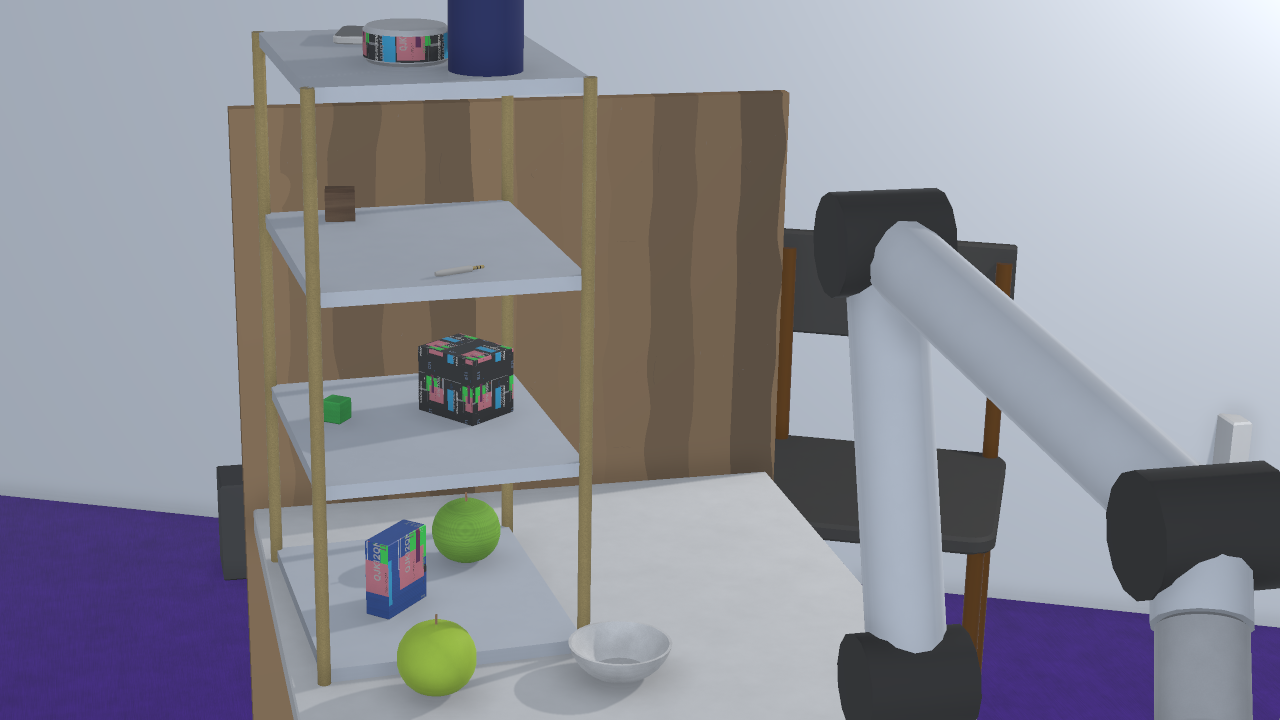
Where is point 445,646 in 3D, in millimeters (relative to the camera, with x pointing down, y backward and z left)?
(278, -2061, 189)

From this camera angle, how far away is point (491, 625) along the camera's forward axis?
2.22 meters

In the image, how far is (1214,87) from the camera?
3955mm

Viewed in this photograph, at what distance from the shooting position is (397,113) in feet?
8.02

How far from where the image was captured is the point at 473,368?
220.6 centimetres

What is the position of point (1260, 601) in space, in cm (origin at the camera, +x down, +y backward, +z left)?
(48.1, -423.3, -123.7)

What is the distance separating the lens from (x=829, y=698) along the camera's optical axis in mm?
2107

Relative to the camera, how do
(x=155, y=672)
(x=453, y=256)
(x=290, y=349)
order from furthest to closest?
(x=155, y=672) > (x=290, y=349) > (x=453, y=256)

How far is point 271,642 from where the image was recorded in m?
2.60

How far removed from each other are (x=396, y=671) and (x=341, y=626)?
10.3 centimetres

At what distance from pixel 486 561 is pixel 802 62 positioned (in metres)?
1.96

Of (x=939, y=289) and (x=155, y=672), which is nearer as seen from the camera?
(x=939, y=289)

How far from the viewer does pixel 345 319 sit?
8.213 ft

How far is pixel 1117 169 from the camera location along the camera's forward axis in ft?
13.25

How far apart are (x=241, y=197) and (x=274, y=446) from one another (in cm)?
29.5

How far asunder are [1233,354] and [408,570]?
232.9 cm

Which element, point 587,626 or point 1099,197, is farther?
point 1099,197
